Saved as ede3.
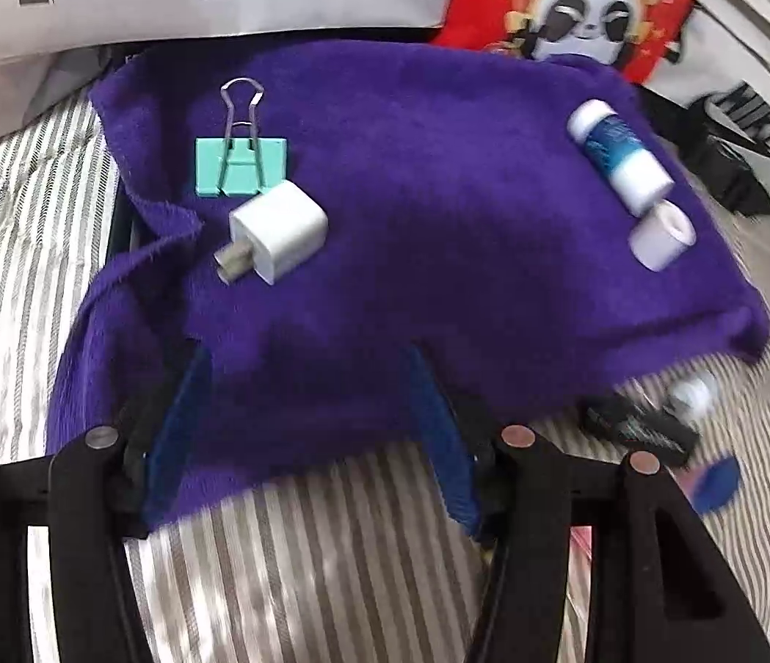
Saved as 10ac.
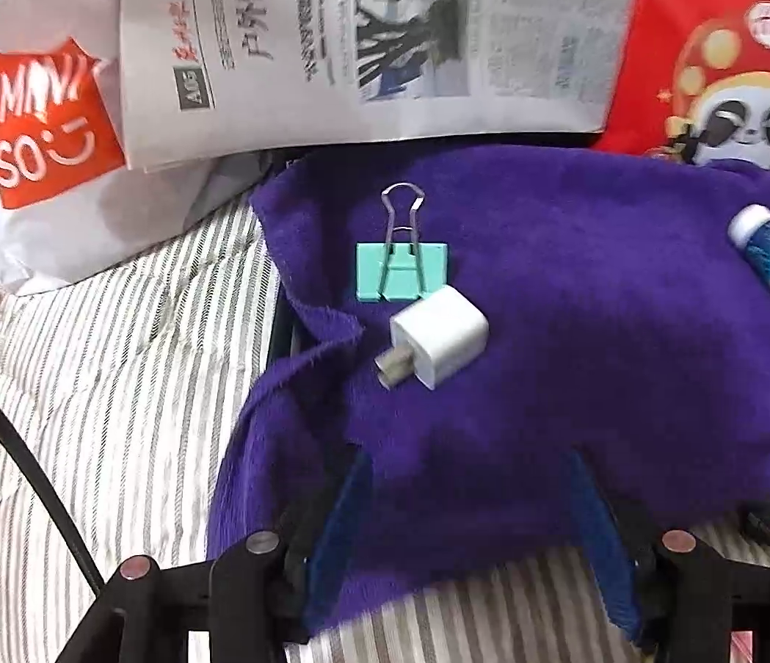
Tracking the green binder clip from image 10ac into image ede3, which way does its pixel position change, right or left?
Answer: left
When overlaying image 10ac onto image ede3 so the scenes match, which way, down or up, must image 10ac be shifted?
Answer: up
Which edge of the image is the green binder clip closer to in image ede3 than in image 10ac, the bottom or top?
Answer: top
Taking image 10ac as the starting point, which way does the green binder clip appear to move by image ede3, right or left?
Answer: left
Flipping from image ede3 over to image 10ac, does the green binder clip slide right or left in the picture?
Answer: right
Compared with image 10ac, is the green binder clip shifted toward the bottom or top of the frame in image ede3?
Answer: top
